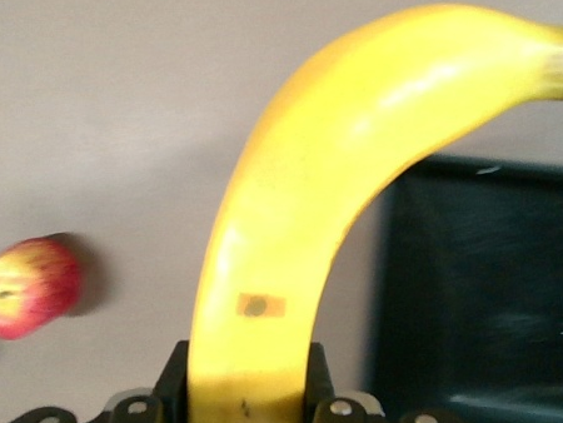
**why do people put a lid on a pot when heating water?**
It traps heat and steam, so the water boils faster.

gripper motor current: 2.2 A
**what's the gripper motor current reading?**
2.2 A

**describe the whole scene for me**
A black gripper at the bottom edge is holding a large yellow banana that curves up and to the right, with a small tape-like patch on it. A red and yellow apple sits on a plain greyish surface at the left, cut off by the frame edge. Behind the banana on the right is a dark, shiny, tray-like object.

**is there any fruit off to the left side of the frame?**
Yes, there is.

**Camera-to-banana at (344, 198) range? Answer in millimetres.**
116

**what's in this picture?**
A yellow banana held up close in a black gripper, with a red and yellow apple on a pale surface at left and a dark tray-like object at right.

**Tell me: point (333, 152) or point (467, 278), which is nearer the camera?**
point (333, 152)

